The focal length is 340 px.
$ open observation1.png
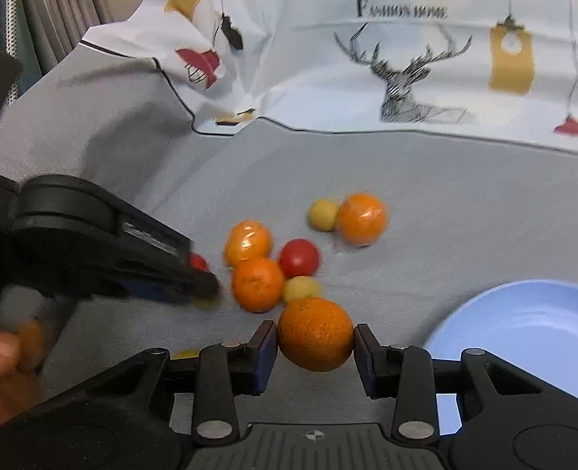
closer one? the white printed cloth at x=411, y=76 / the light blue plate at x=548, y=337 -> light blue plate
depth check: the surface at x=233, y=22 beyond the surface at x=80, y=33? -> No.
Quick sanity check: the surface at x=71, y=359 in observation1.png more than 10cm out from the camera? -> Yes.
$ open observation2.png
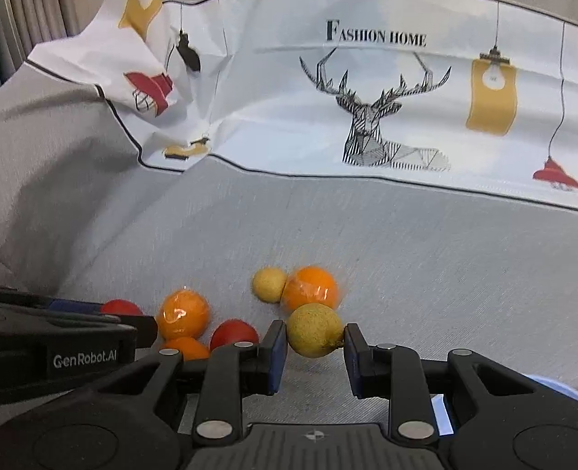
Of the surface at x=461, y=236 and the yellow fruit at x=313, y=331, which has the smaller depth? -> yellow fruit at x=313, y=331
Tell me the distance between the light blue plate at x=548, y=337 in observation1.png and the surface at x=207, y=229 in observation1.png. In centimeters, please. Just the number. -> 29.3
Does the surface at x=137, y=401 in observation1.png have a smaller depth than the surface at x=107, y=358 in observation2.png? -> Yes.
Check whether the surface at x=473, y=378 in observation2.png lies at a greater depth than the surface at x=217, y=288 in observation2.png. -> No.
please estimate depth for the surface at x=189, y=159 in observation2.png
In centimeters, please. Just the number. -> 38.9
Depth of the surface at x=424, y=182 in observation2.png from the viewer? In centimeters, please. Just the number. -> 33.3
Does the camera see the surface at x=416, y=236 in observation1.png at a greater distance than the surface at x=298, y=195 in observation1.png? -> No.
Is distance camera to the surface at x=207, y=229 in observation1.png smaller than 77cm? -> Yes.
